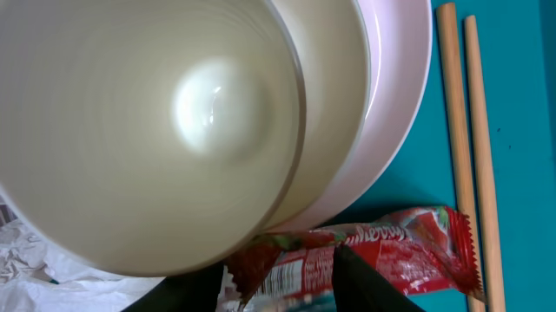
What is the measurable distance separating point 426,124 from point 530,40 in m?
0.060

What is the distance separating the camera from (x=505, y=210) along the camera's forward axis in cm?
14.8

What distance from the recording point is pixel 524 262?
0.499 feet

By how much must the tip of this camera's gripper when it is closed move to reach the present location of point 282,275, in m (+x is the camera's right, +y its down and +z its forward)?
(0.002, 0.007, 0.001)

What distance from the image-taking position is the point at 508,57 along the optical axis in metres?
0.136

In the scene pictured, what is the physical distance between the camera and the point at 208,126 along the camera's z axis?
139 mm

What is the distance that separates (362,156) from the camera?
0.439ft

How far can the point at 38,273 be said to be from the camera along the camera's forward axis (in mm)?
131

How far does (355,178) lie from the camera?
0.133 metres

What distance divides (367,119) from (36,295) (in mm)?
186

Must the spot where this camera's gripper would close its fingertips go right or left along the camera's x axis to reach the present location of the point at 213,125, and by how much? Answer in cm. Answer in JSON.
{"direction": "left", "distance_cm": 3.1}

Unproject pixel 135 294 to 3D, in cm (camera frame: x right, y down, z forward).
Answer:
(-7.3, 7.0, 14.2)

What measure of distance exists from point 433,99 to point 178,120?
126mm

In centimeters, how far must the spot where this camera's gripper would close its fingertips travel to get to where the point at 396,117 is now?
8.1

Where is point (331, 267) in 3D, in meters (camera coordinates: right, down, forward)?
(0.019, 0.039, 0.099)

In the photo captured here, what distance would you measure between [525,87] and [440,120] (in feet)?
0.138

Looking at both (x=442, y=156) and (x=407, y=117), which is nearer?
(x=407, y=117)

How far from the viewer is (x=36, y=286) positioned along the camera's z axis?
0.135 metres

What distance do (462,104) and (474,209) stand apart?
56 millimetres

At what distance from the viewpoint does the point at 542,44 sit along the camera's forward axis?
0.439ft

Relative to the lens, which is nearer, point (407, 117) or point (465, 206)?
point (407, 117)

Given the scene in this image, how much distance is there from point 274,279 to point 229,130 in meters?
0.073

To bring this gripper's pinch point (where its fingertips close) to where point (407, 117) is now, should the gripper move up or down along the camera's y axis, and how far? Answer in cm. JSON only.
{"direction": "up", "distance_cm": 5.1}

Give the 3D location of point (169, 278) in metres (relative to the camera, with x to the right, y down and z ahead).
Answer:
(-0.026, 0.029, 0.067)

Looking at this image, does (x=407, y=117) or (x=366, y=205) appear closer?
(x=407, y=117)
